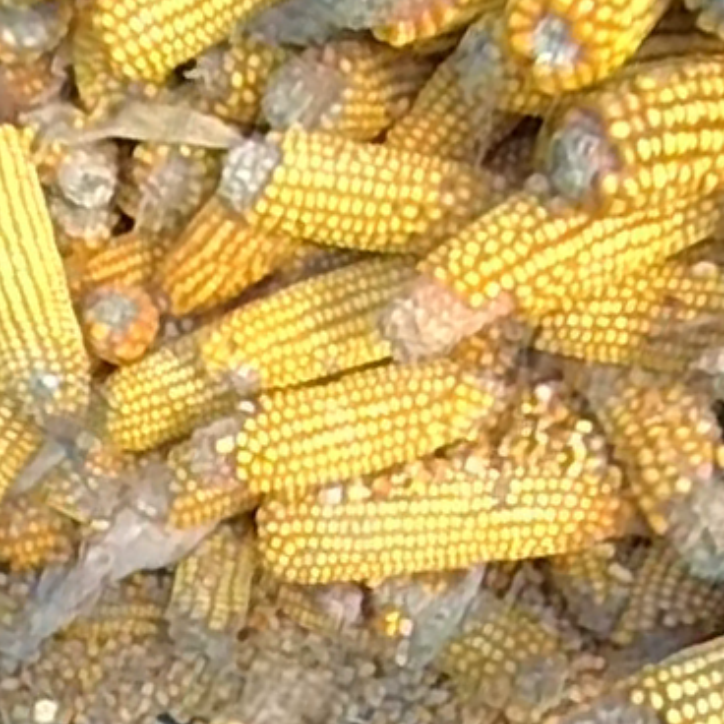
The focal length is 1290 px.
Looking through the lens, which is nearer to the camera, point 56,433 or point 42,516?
point 56,433

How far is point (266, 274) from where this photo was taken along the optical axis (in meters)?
0.667

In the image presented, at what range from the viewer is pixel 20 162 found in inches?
27.65

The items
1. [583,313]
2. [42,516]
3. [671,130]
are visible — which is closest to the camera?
[671,130]

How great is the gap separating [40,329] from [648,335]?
11.71 inches

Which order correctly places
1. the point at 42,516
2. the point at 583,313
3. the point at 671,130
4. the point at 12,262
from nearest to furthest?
the point at 671,130 → the point at 583,313 → the point at 12,262 → the point at 42,516

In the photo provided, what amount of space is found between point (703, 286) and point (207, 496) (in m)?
0.268

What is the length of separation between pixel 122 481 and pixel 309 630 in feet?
0.454

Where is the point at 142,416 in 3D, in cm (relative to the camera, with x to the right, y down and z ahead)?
(-11.6, 2.9, 67.7)

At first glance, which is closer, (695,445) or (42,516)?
(695,445)

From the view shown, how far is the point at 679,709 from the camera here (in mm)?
514

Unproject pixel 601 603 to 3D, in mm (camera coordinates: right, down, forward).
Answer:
(118, 119, 633)

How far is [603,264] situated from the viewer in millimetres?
557

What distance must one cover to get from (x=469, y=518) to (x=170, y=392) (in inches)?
6.82

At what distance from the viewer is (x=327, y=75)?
624 mm

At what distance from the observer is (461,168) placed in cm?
59.5

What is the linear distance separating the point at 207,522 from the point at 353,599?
0.295ft

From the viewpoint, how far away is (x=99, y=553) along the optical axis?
0.692m

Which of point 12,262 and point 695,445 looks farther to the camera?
point 12,262

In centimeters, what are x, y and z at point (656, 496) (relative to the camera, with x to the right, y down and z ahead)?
(13.4, 6.2, 59.0)

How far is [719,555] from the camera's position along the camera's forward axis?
1.911ft

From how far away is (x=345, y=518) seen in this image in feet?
2.036

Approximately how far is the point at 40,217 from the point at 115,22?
123mm
